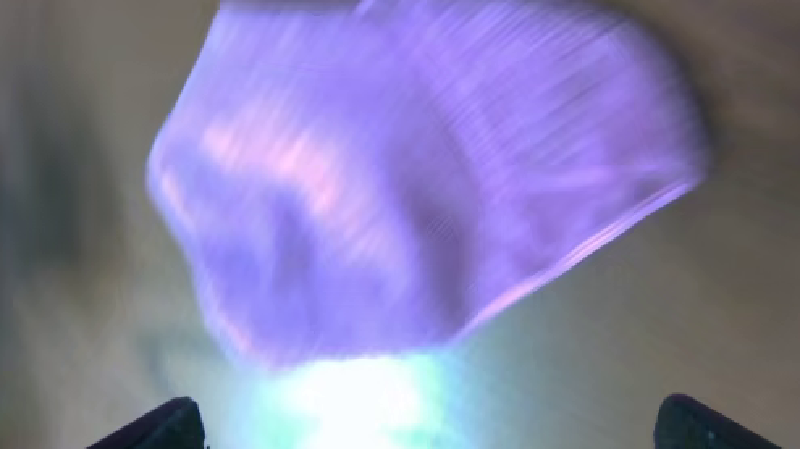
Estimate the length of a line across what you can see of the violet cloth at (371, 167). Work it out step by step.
True size ~ 27.1 cm
Edge pixels: (152, 196), (700, 124)
Size in pixels = sqrt((700 - 152)**2 + (196 - 124)**2) = 553 px
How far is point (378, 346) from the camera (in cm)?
24.9
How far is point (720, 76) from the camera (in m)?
0.198
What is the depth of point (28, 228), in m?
0.323
